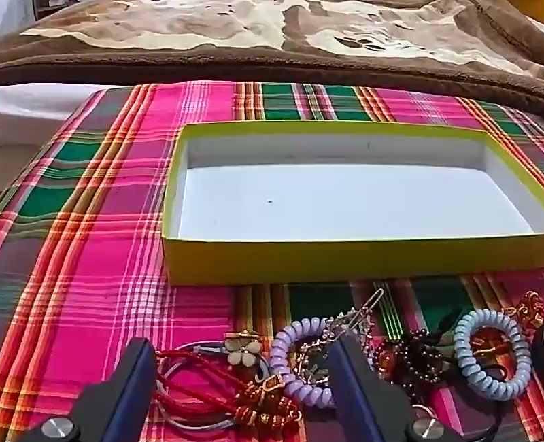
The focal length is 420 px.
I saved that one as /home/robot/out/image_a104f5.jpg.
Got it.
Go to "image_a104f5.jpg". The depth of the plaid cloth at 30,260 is 24 cm.
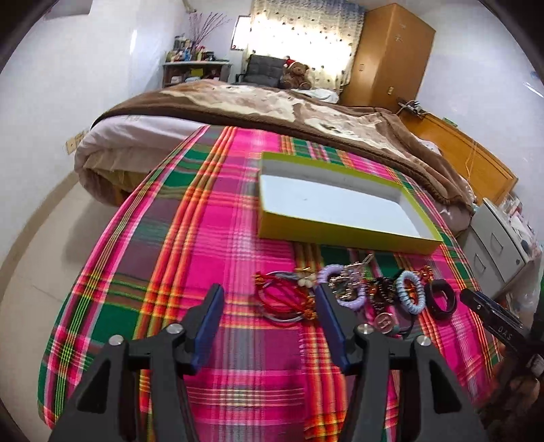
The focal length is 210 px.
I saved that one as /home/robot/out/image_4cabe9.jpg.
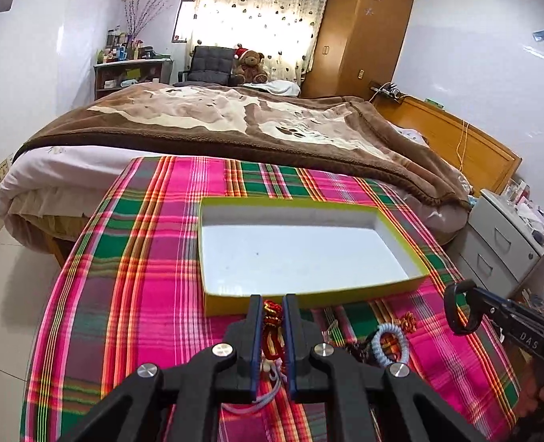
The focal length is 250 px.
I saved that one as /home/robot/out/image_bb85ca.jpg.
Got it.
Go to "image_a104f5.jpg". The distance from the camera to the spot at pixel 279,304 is 23 cm.
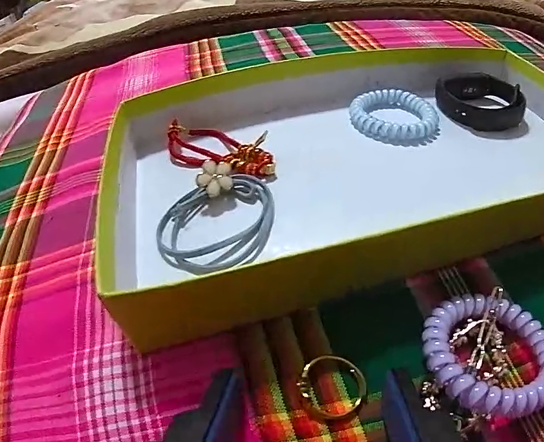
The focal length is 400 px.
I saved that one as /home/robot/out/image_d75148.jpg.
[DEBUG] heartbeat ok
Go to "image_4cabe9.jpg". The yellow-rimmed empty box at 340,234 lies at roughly 21 cm from the camera.
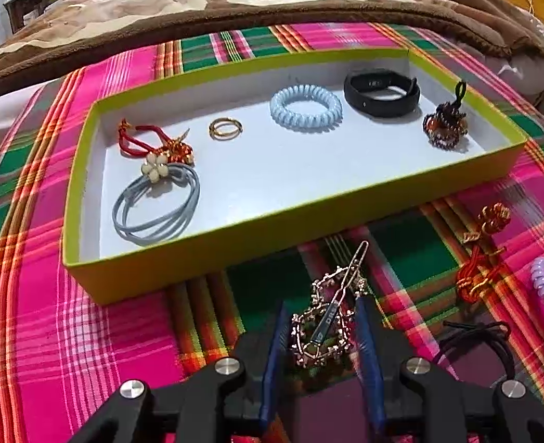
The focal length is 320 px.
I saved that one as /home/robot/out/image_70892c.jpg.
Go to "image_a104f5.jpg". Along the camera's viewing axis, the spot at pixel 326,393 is 17 cm out.
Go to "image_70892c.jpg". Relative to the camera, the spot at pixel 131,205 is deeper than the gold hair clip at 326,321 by 5 cm.
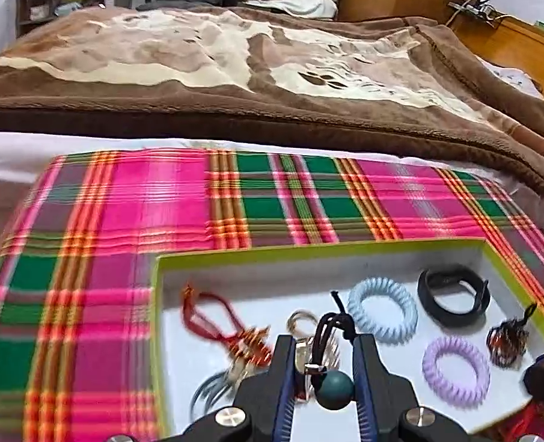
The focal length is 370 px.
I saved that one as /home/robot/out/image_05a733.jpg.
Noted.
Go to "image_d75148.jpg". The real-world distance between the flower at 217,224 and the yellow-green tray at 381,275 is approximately 8 cm.
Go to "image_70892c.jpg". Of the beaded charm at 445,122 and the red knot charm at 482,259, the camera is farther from the beaded charm.
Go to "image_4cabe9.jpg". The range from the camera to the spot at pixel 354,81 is 182 cm.
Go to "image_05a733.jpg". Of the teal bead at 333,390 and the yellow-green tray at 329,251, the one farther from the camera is the yellow-green tray.
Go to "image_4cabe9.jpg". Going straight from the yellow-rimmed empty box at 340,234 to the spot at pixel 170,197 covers 20 cm.
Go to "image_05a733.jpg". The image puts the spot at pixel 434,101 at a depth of 94 cm.
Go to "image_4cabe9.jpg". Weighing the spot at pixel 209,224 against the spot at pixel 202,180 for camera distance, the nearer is the spot at pixel 209,224.
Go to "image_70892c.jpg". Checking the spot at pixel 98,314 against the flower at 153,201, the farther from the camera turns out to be the flower at 153,201.
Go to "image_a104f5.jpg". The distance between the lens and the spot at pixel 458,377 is 19 cm.
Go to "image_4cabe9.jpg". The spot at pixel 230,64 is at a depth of 189 cm.
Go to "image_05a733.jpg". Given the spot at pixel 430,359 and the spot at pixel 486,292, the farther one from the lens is the spot at pixel 486,292.
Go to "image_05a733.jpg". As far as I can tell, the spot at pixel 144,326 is 22 cm from the camera.
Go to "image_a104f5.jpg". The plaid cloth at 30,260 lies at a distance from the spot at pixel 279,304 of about 16 cm.
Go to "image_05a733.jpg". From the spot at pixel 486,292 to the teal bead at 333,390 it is 22 cm.
